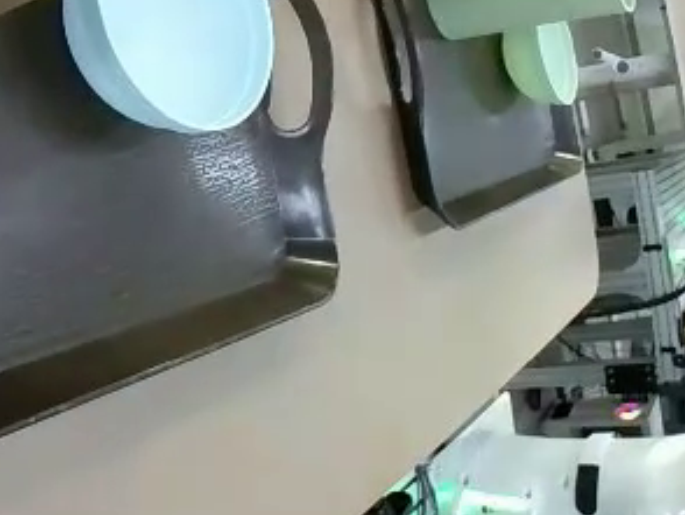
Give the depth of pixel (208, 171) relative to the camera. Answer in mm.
Maybe 439 millimetres.
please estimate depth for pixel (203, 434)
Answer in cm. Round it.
Its depth is about 43 centimetres.
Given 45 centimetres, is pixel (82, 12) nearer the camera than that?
Yes
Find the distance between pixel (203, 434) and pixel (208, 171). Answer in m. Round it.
Roughly 0.14 metres.
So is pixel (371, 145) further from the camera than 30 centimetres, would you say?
Yes
